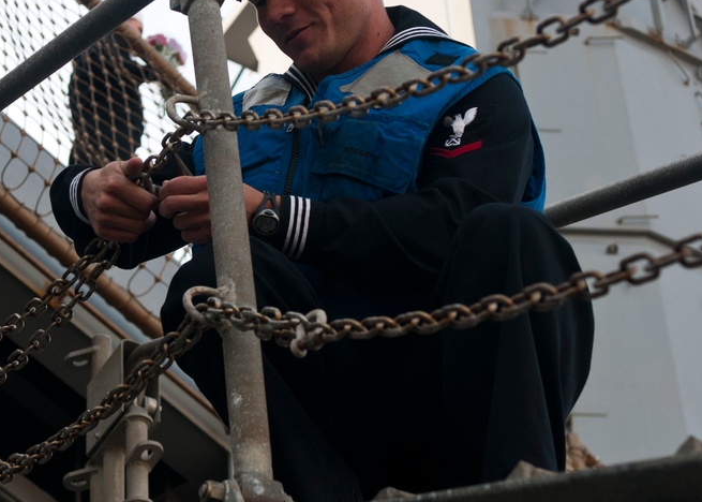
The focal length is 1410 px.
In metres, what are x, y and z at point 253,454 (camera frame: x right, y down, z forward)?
(-0.12, 0.25, 1.75)

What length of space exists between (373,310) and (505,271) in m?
0.30

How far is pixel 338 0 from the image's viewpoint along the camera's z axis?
2558mm

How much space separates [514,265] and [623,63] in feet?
28.4

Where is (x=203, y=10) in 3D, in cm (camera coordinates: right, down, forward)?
(-22, -37, 214)

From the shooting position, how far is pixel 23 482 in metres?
5.21

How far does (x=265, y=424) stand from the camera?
5.89 ft

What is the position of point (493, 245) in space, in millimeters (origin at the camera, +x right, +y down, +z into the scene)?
(198, -8, 1950)

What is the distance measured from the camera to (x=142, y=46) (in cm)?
566

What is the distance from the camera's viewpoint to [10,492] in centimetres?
513

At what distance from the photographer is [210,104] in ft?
6.70

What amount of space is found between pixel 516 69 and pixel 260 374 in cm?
845

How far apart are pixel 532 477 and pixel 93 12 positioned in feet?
4.55

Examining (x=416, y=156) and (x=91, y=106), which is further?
(x=91, y=106)

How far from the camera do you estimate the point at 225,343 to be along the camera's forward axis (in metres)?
1.85

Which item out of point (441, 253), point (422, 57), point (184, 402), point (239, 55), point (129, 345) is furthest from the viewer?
point (239, 55)

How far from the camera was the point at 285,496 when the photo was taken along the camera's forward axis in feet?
5.65

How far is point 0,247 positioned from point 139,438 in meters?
0.98

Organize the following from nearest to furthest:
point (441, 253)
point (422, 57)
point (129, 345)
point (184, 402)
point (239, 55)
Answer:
1. point (441, 253)
2. point (422, 57)
3. point (129, 345)
4. point (184, 402)
5. point (239, 55)

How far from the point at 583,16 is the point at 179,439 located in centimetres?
400

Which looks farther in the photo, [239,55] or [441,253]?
[239,55]

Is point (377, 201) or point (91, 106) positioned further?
point (91, 106)

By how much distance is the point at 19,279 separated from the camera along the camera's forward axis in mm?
4661
